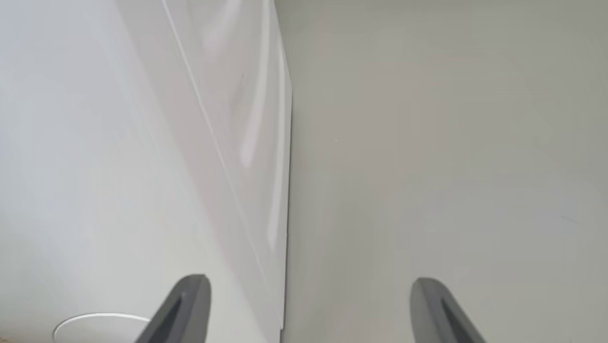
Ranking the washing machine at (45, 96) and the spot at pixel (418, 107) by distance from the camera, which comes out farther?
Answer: the spot at pixel (418, 107)
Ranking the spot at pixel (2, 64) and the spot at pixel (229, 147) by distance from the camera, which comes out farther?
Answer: the spot at pixel (229, 147)
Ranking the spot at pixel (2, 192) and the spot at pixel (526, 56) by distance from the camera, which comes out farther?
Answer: the spot at pixel (526, 56)
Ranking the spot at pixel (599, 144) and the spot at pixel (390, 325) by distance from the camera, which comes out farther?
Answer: the spot at pixel (599, 144)
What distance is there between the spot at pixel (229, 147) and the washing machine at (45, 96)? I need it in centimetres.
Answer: 11.7 centimetres
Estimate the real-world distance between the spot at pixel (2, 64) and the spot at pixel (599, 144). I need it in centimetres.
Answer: 51.4 centimetres
